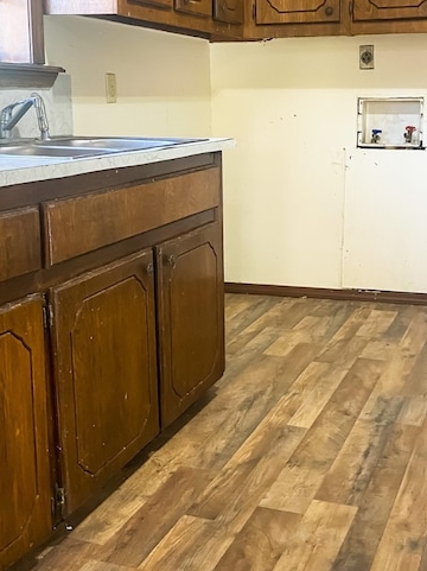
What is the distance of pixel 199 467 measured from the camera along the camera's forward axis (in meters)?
2.18

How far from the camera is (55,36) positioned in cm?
249

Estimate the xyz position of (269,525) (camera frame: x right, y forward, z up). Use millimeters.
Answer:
(139, 1880, -582)

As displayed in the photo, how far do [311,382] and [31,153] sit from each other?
4.32 feet

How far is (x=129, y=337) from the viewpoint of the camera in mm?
1999

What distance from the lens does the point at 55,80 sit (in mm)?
2521

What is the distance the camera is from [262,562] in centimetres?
173

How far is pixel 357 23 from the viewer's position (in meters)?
3.23

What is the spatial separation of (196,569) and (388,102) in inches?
101

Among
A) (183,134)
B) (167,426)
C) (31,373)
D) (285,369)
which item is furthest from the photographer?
(183,134)

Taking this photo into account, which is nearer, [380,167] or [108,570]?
[108,570]

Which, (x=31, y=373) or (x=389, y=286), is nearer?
(x=31, y=373)

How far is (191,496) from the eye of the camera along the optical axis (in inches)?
79.7

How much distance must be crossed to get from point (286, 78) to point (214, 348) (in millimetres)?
1731

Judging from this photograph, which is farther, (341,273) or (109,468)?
(341,273)

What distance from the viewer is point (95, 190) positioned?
5.88ft

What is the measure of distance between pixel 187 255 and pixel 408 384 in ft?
3.31

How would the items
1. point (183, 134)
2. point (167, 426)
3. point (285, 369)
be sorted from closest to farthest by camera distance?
point (167, 426) < point (285, 369) < point (183, 134)

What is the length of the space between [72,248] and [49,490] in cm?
54

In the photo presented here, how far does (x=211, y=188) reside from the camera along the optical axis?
2.45 meters

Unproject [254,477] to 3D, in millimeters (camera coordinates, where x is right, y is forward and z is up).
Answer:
(114, 2108, -525)

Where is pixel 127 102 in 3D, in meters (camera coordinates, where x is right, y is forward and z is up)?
(-0.34, 2.98, 0.73)

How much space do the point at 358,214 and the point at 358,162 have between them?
0.86 ft
